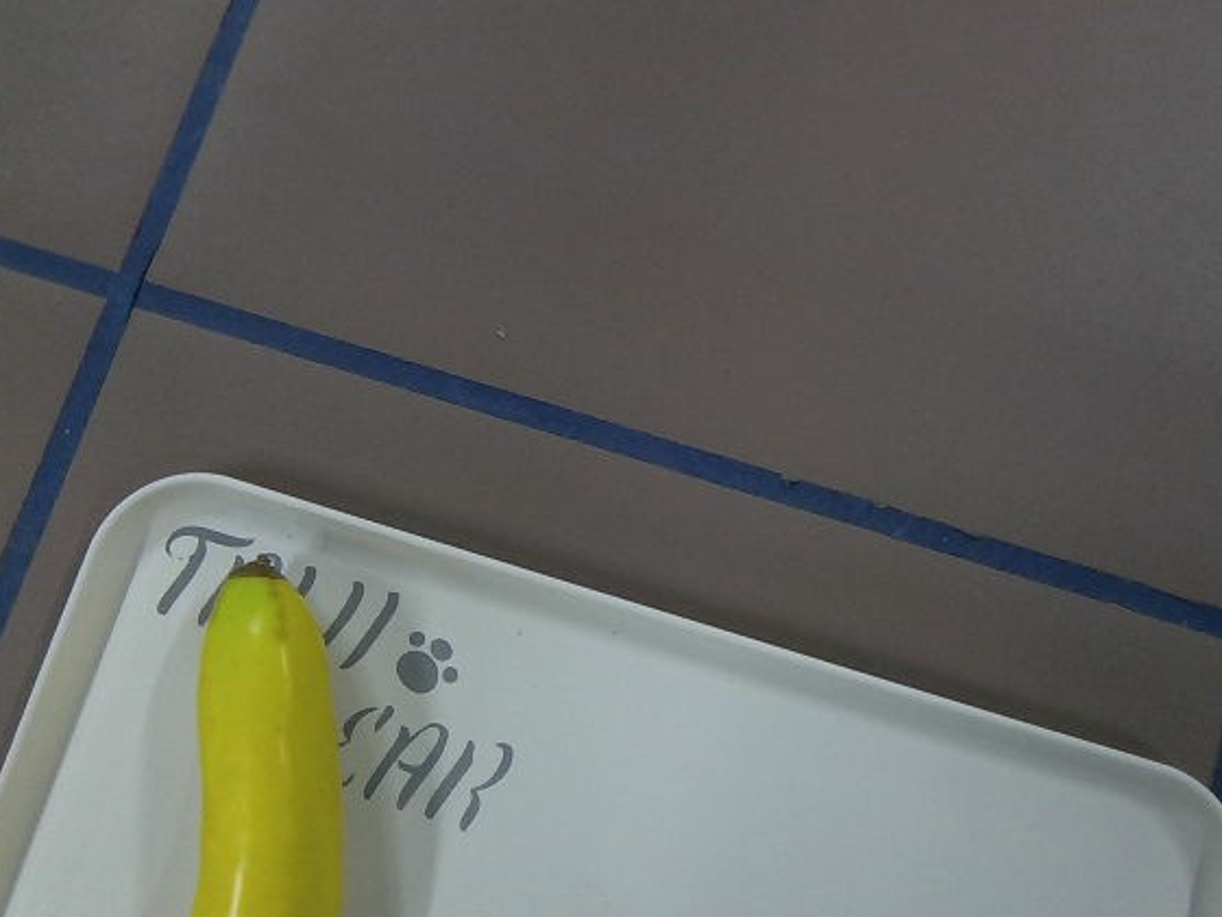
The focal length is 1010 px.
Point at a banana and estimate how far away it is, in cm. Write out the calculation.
Position in the image: (266, 909)
Opposite edges: (204, 777), (338, 789)
Size in pixels = √((338 - 204)² + (789 - 777)²) = 135 px
Physical size ≈ 3.8 cm
Depth = focal length · physical size / size in pixels = 1010 · 3.8 / 135 = 28.4 cm
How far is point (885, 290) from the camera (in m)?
0.354
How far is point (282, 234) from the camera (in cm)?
35.1
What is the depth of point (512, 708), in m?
0.327
